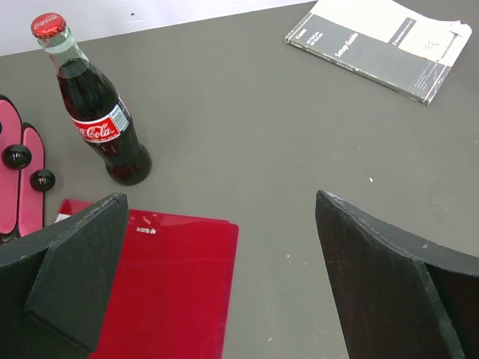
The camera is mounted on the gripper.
Before I do anything, I need to know how wide the Coca-Cola bottle is. -> 2.0 inches
